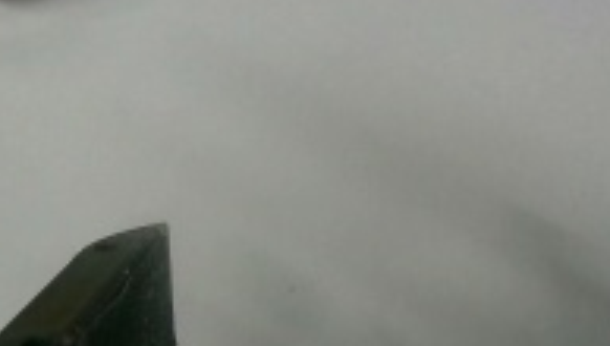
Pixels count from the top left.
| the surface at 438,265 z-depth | 14.7 cm |
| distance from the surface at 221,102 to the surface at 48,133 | 4.5 cm |
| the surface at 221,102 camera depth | 17.6 cm |
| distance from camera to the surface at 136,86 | 18.2 cm |
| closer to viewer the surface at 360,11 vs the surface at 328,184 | the surface at 328,184 |
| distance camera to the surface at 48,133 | 17.8 cm |
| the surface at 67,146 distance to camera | 17.6 cm |
